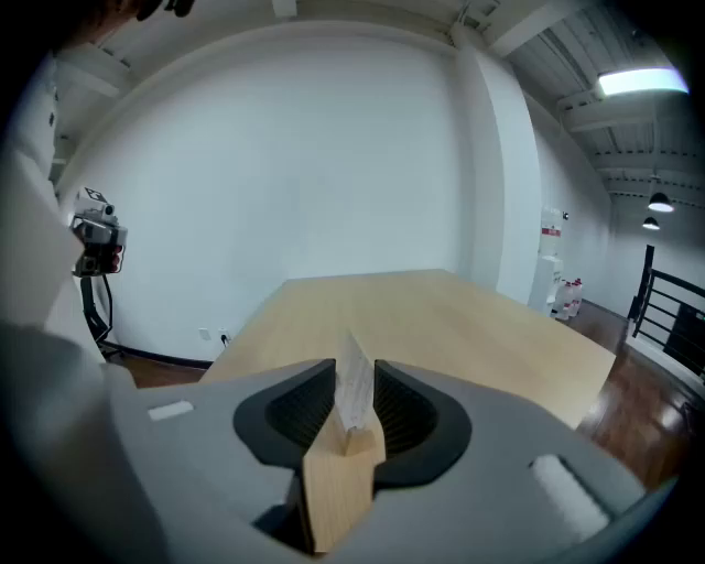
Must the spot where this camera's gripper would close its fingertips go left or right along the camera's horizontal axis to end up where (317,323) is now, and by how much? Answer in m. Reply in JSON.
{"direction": "left", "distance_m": 0.103}

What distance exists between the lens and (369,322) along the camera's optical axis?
0.483m

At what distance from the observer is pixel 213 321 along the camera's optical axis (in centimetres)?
97.7

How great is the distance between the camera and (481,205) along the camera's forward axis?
0.934 m

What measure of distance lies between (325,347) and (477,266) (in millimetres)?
1208

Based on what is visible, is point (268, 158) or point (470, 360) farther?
point (268, 158)

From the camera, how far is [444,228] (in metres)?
1.002

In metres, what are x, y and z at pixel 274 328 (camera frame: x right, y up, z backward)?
(-0.237, -0.150, -0.457)

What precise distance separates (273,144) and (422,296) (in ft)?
3.627

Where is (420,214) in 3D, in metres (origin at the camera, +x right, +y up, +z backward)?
(0.410, 0.401, -0.956)

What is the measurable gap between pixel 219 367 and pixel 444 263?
49.49 inches

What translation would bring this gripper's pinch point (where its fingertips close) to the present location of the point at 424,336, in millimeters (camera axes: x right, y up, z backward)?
(189, -97, -292)

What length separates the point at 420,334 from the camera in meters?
0.409

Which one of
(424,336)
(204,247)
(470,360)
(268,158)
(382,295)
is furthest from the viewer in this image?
(204,247)

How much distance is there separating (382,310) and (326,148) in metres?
0.902

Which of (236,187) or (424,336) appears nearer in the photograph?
(424,336)

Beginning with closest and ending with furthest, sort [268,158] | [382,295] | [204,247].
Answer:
[382,295], [268,158], [204,247]

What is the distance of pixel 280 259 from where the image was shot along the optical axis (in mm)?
925

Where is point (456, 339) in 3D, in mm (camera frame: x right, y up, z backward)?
(261, -156, -372)

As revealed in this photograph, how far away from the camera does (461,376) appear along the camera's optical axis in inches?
10.36

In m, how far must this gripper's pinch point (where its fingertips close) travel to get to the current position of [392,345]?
0.307

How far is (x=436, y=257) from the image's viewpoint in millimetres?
1050

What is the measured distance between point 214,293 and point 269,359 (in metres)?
0.960

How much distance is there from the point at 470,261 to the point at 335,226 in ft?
3.335

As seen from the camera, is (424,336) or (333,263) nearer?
(424,336)

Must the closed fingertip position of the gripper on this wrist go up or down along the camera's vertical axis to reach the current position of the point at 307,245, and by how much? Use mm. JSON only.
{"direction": "up", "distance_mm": 246}

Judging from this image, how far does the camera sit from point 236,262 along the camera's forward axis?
894mm
